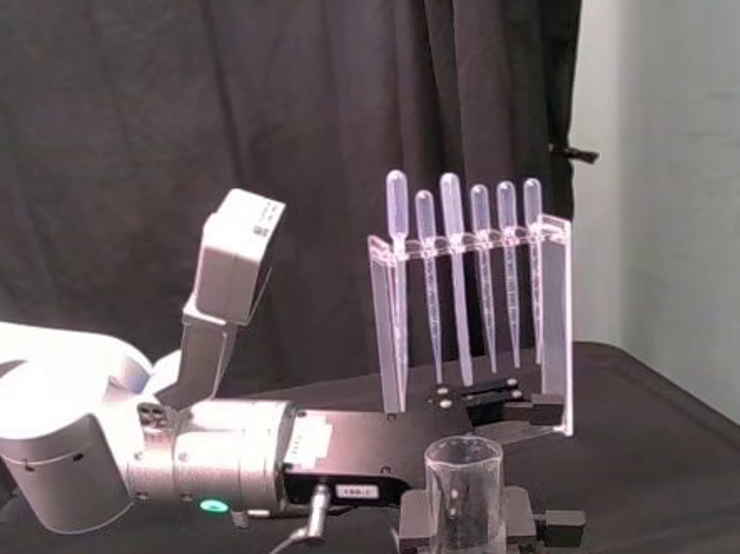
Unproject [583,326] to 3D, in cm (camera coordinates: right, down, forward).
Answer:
(49.0, 11.3, 147.1)

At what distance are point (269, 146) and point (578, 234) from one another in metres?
0.705

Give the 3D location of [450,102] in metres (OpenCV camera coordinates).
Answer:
(0.109, -0.237, 0.886)

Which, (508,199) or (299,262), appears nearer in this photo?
(508,199)

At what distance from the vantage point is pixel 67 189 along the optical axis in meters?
1.113

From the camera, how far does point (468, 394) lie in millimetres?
368

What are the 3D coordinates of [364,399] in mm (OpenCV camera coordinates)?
(-4, 132, 710)

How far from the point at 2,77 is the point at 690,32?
1058 millimetres

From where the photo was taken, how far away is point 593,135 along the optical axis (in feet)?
4.213

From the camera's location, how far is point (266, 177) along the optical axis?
1.137m

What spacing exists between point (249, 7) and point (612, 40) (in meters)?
0.638

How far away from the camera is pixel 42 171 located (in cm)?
110.3

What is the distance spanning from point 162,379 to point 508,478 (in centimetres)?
31.1

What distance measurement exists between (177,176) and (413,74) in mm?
444

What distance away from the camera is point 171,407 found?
325mm

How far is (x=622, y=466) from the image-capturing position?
512 millimetres

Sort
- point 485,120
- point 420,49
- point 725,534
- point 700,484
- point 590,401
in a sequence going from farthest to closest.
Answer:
point 420,49 → point 485,120 → point 590,401 → point 700,484 → point 725,534

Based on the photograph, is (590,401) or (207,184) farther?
(207,184)

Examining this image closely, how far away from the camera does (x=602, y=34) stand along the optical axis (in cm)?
119.9

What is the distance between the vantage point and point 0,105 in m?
1.078

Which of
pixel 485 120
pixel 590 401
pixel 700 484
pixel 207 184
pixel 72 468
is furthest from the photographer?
pixel 207 184

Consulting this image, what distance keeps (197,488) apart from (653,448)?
379 mm

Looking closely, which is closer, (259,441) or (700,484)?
(259,441)
